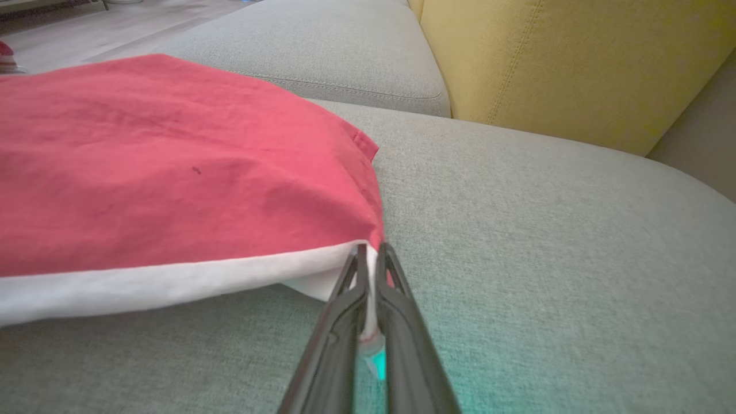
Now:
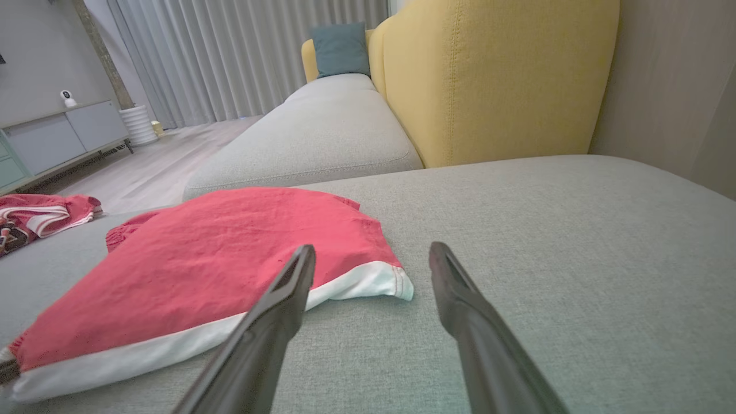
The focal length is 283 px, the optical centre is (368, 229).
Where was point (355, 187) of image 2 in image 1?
[372, 120]
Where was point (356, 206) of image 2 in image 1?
[372, 150]
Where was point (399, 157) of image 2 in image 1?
[428, 96]
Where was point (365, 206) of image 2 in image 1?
[386, 155]
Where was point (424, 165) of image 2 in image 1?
[453, 116]
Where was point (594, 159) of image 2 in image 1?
[675, 172]
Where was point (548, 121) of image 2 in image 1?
[627, 104]
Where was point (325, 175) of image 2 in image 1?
[329, 93]
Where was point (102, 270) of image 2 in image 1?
out of view
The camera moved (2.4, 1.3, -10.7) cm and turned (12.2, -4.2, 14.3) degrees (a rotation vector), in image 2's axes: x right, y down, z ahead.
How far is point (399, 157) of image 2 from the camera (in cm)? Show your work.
Same point in image 1: (428, 96)
Lens distortion: small
Without the rotation = (428, 96) rotated by (-12.2, 4.2, -14.3) degrees = (419, 150)
Shift in x = 419 - 399 = 20 px
Pixels from centre = 419 - 368 = 51 px
Depth = (focal length * move right - pixels from centre * move ahead) / shift = (283 * 2.4 - 51 * (-10.7)) / 20 = (679.2 - (-545.7)) / 20 = 1224.9 / 20 = 61.2 cm
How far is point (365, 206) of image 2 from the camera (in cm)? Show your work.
Same point in image 1: (386, 155)
Lens distortion: small
Without the rotation = (386, 155) rotated by (-12.2, 4.2, -14.3) degrees = (395, 211)
Shift in x = 395 - 365 = 30 px
Pixels from centre = 395 - 368 = 27 px
Depth = (focal length * move right - pixels from centre * move ahead) / shift = (283 * 2.4 - 27 * (-10.7)) / 30 = (679.2 - (-288.9)) / 30 = 968.1 / 30 = 32.3 cm
